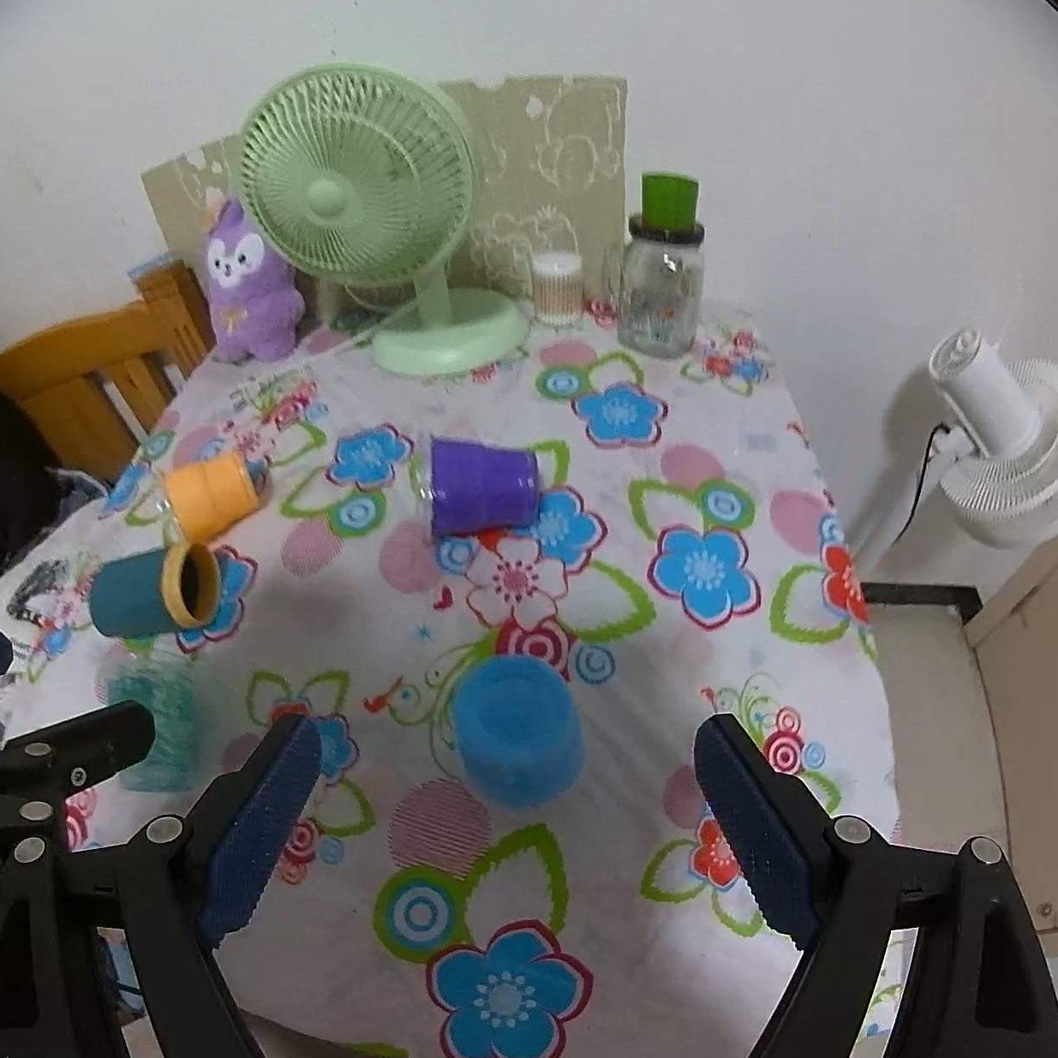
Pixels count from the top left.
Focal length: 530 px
Input: Suppose a depth sensor's output is colored so far things are bright and near things are dark. Which of the blue cup at x=517, y=732 or the orange cup at x=209, y=493 shows up brighter?
Output: the orange cup
Input: If the orange cup at x=209, y=493 were slid sideways to the farther side edge of the photo, which edge would it reach, left or right?
Output: right
Input: Suppose the orange cup at x=209, y=493 gets nudged to the left in the picture; would it end up more centred?
Output: no
Input: If the image is revealed gradually from the bottom up, which of the blue cup at x=517, y=732 or the purple cup at x=480, y=498 appears last?
Output: the purple cup
